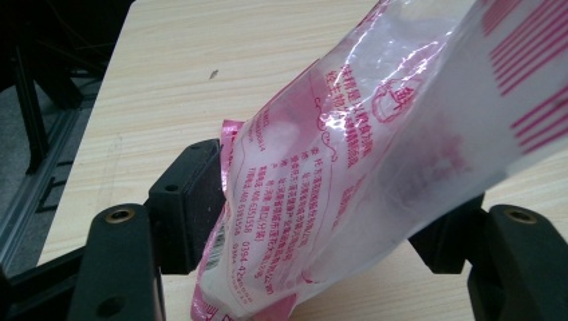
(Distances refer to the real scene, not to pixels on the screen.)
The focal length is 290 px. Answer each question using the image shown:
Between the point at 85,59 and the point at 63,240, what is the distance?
129.1 cm

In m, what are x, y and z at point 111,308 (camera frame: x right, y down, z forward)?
(-0.030, 0.025, 0.049)

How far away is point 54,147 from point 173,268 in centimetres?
130.5

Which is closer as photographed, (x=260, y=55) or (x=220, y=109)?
(x=220, y=109)

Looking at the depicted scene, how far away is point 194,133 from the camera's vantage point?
237mm

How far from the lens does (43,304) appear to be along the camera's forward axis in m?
0.06

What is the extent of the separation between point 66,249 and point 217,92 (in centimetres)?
16.5

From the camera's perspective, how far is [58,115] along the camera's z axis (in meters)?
1.18

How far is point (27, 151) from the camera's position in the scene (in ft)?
3.50

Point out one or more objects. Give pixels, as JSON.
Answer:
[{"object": "bag", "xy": [347, 166]}]

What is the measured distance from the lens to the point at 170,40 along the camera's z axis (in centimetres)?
33.0

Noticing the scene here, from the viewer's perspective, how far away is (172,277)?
167 millimetres

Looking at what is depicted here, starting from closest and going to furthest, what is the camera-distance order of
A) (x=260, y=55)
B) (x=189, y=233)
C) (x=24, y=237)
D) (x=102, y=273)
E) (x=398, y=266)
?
(x=102, y=273) → (x=189, y=233) → (x=398, y=266) → (x=260, y=55) → (x=24, y=237)

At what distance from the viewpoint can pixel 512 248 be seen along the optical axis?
58 millimetres

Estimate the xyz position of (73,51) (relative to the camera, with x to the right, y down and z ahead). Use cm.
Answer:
(-85.8, -44.6, 117.2)

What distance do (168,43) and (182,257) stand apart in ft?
1.04

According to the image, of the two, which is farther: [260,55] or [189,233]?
[260,55]

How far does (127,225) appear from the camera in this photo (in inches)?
2.59
